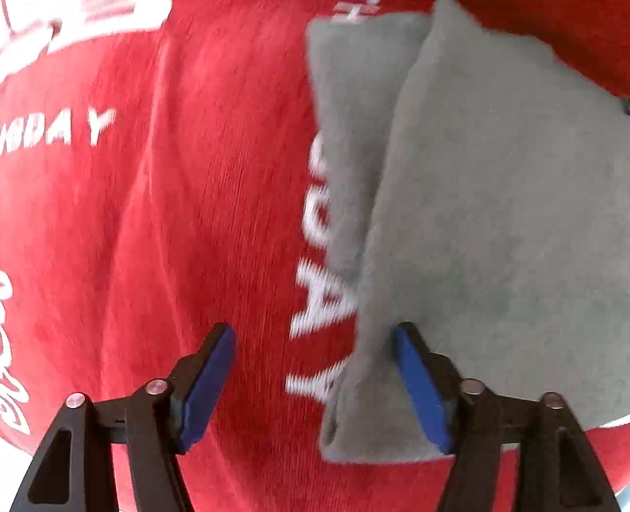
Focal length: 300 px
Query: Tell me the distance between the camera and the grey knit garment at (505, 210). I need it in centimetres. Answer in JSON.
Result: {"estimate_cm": 14.3}
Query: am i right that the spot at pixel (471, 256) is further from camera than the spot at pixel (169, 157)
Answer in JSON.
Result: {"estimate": false}
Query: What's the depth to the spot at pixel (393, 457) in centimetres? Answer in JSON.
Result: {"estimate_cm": 13.0}
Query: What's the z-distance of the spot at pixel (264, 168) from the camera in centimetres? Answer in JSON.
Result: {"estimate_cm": 16.2}
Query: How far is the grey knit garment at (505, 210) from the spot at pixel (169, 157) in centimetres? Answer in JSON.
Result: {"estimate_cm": 20.8}
